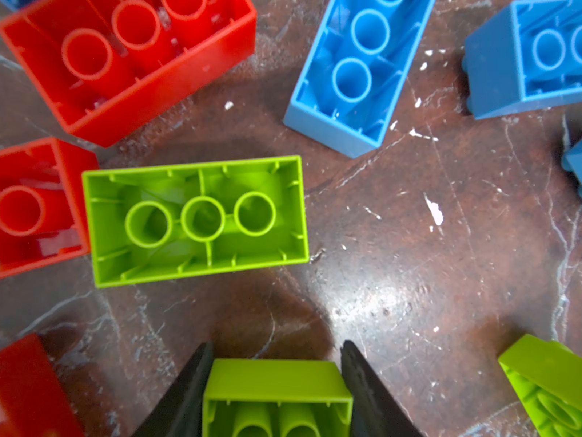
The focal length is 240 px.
1. whats closer to the camera the surface at (459,58) or the surface at (8,50)
surface at (8,50)
2. whats closer to the camera the surface at (173,83) or the surface at (507,387)
surface at (173,83)
3. whats closer to the camera the surface at (451,382) or the surface at (186,282)
surface at (186,282)
4. The surface at (538,105): more than 50 millimetres from the lens or not? Answer yes or no.
yes
